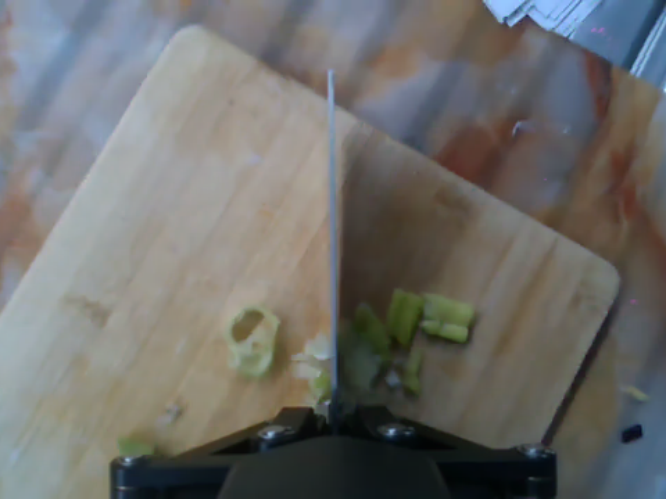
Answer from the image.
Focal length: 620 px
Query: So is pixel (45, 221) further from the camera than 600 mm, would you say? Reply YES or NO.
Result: NO
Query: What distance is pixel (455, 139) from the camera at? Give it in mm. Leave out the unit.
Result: 347
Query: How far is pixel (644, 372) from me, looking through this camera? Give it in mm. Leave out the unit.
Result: 355
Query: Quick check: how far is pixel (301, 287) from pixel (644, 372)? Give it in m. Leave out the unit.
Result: 0.202
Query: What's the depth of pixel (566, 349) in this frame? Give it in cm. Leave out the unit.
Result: 33.7
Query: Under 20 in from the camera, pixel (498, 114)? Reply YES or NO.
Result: YES
